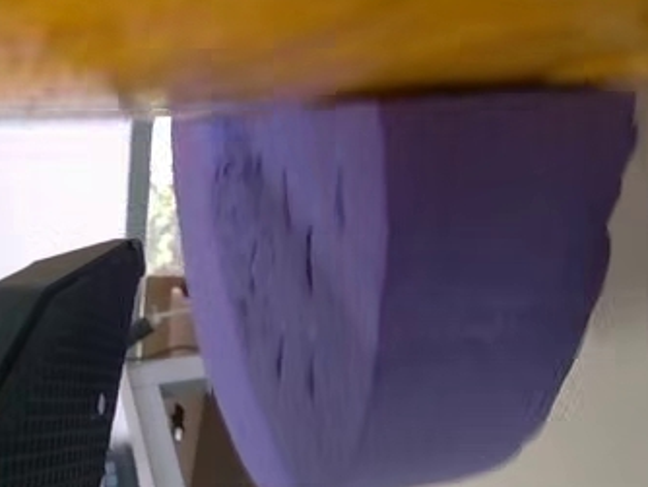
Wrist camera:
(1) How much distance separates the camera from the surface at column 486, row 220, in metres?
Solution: I'd estimate 0.072 metres.
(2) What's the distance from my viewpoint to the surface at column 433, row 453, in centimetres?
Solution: Around 9.2 centimetres.
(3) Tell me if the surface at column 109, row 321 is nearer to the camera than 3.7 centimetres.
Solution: No.
